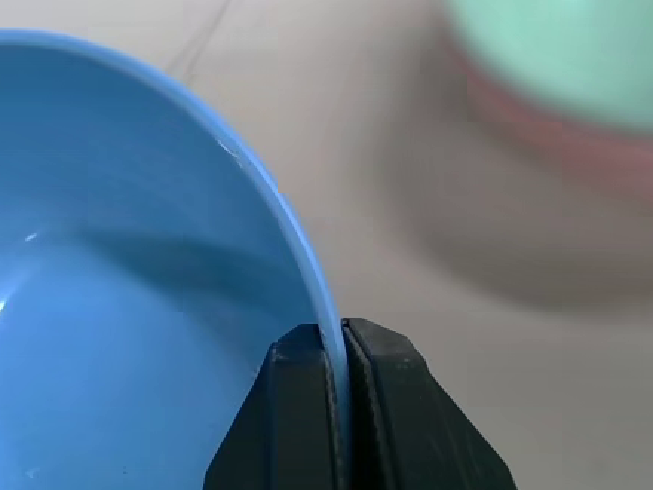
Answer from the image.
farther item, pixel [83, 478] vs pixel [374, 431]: pixel [83, 478]
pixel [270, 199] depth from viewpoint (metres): 0.105
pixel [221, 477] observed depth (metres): 0.062
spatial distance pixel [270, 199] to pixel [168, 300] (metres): 0.042
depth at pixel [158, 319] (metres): 0.131
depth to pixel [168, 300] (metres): 0.131
